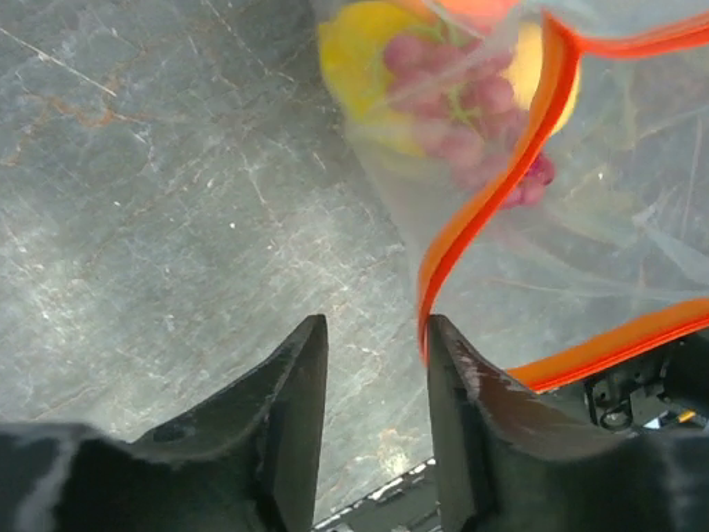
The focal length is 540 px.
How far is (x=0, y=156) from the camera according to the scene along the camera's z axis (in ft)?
0.904

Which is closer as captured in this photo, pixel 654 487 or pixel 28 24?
pixel 654 487

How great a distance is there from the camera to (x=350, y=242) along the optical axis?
34.9 centimetres

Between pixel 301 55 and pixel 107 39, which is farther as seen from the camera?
pixel 301 55

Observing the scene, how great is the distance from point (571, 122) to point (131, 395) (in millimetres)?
351

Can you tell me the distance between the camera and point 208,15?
0.966 ft

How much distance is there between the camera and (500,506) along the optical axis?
6.4cm

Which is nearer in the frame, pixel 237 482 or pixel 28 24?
pixel 237 482

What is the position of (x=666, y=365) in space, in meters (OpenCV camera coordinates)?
(0.272, 0.087, 0.455)

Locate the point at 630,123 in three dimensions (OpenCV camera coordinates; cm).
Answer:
(21.9, -11.3, 41.2)

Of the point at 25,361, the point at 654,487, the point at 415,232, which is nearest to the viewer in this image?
the point at 654,487

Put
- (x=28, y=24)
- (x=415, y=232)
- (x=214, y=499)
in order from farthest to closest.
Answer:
1. (x=415, y=232)
2. (x=28, y=24)
3. (x=214, y=499)

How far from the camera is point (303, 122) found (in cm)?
32.4

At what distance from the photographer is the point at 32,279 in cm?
29.1

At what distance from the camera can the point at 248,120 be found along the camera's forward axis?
313 mm

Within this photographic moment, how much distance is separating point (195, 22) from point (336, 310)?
0.616ft

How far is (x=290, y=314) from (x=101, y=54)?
0.585 ft

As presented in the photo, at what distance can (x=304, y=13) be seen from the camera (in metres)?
0.311

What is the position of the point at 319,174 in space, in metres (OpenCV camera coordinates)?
(-0.021, -0.056, 0.334)

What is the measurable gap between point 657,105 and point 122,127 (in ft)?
1.289

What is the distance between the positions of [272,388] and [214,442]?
0.082 feet

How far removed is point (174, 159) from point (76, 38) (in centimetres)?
7.5

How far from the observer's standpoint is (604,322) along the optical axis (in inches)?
17.43
